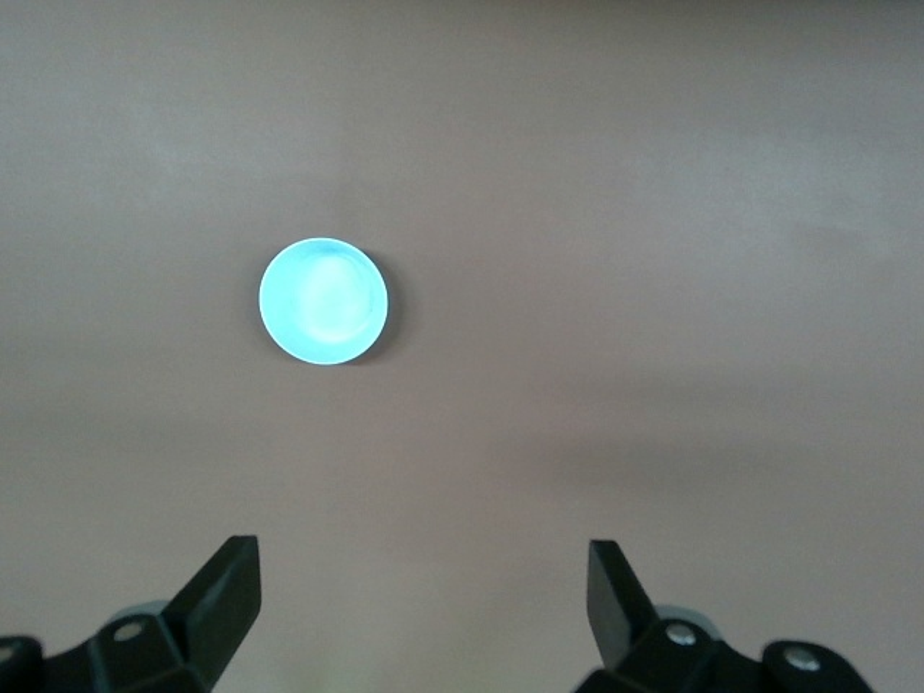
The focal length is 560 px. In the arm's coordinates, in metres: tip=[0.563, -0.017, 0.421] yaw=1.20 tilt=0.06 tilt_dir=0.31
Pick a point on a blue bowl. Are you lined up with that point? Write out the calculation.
Blue bowl: pixel (322, 301)
Spot straight below the gripper: (436, 341)
Gap right in the image: about -0.115 m
Gap up in the image: about 0.044 m
Image right, in the arm's axes = (cos(yaw), sin(yaw)) = (cos(1.20), sin(1.20)) = (0.362, 0.932)
Image up, in the arm's axes = (-sin(yaw), cos(yaw)) = (-0.932, 0.362)
Move = gap right * image right + gap up * image up = -0.115 * (0.362, 0.932) + 0.044 * (-0.932, 0.362) = (-0.083, -0.091) m
New position = tip + move = (0.563, -0.017) + (-0.083, -0.091) = (0.480, -0.108) m
Distance to move = sqrt((-0.083)^2 + (-0.091)^2) = 0.123 m
Lined up (within 0.02 m)? 0.123 >= 0.02, so no
